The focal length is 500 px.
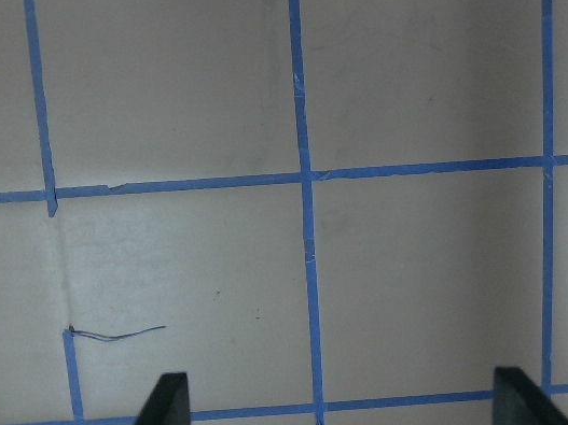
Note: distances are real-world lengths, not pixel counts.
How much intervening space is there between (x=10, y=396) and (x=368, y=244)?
0.395 m

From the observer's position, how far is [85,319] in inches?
20.07

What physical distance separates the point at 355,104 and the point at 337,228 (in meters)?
0.122

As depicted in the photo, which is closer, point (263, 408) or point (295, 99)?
point (295, 99)

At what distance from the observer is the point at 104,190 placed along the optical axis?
19.29 inches

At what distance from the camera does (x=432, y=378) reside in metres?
0.518

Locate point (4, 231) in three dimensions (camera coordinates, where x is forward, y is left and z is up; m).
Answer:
(0.497, 0.271, -0.019)

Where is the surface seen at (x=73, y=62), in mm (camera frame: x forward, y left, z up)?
(472, 196, 140)

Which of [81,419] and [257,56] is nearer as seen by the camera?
[257,56]

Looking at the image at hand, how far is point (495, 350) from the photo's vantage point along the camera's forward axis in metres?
0.513

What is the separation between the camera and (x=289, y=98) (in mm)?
476

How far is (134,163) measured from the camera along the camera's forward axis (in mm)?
486

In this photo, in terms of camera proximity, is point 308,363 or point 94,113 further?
point 308,363

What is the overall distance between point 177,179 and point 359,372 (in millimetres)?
269

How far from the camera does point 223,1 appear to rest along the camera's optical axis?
46.3cm

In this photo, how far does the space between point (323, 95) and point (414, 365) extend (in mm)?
289

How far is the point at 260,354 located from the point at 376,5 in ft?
1.181

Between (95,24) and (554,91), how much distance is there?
440mm

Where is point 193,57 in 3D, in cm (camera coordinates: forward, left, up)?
(47.1, 8.5, 14.6)

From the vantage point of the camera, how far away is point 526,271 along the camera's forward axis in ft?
1.641

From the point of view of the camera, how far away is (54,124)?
48.1 cm
